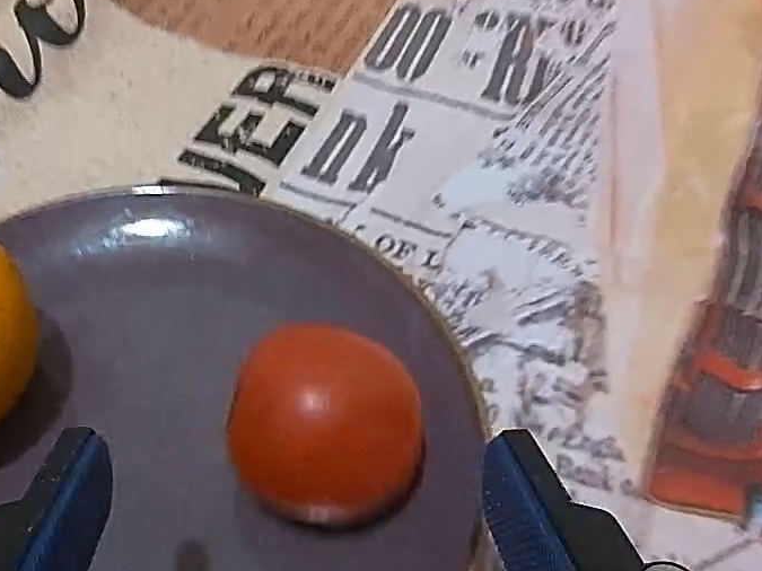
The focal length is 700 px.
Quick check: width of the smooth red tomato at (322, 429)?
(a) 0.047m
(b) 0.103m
a
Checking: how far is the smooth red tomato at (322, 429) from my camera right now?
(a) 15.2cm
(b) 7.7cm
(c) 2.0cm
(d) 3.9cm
a
